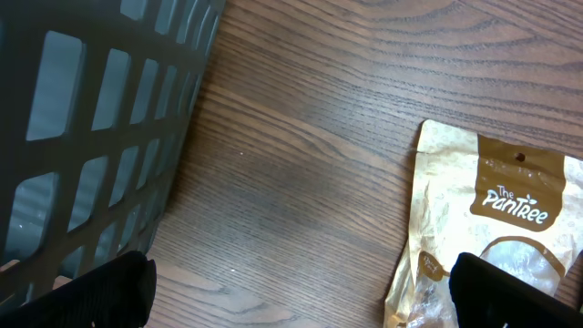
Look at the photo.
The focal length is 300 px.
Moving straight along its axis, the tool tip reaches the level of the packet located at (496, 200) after 12 cm.
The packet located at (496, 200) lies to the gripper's right.
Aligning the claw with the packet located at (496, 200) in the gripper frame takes 16 cm right and 5 cm down.
